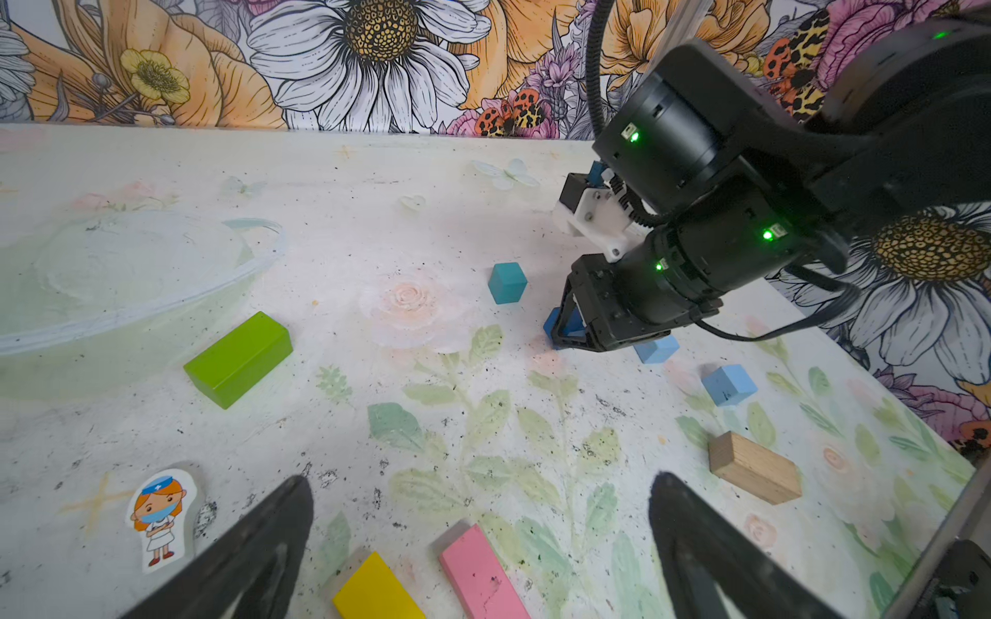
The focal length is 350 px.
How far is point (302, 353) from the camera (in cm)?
29.5
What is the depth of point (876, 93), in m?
0.135
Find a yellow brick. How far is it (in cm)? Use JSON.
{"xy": [375, 591], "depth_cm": 20.0}
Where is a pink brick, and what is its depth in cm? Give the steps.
Pixel: (483, 579)
Edges: (455, 592), (502, 566)
Span in pixels = √((502 − 455)² + (592 − 566)²) = 54 px
Physical span ≈ 3.1 cm
Depth = focal length × physical span ÷ span in pixels = 350 × 3.1 ÷ 54 = 20.1 cm
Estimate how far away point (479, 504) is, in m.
0.255
